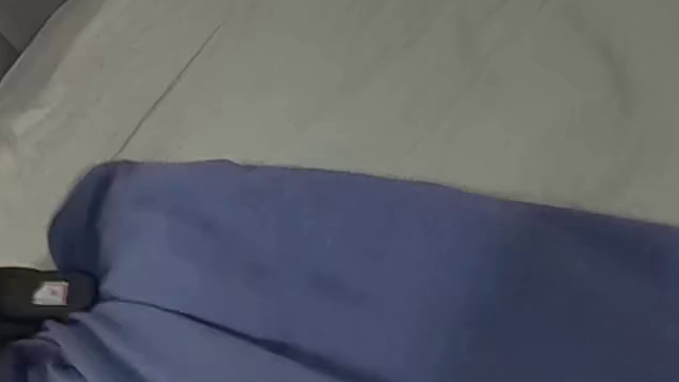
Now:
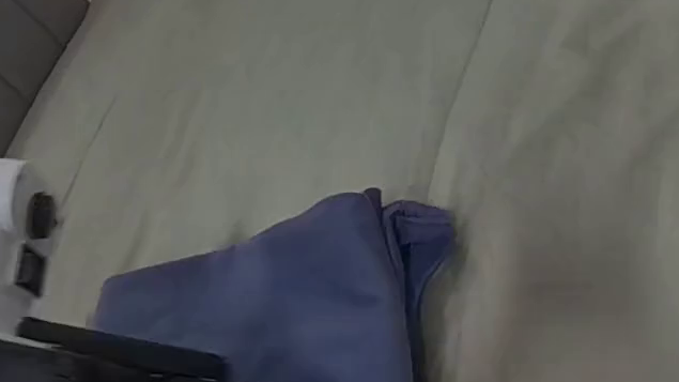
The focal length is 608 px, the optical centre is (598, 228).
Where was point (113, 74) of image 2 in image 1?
out of view
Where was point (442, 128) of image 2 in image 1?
out of view
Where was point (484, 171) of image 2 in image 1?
out of view
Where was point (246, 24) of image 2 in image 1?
out of view
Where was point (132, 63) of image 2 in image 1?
out of view
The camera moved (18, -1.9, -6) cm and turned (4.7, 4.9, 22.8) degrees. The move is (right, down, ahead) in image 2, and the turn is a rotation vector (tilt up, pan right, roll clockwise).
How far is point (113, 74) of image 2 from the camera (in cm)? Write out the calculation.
Match in image 1: out of view, so can't triangulate
Estimated depth: about 54.1 cm
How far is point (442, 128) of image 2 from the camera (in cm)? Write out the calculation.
Match in image 1: out of view, so can't triangulate
Estimated depth: about 27.1 cm
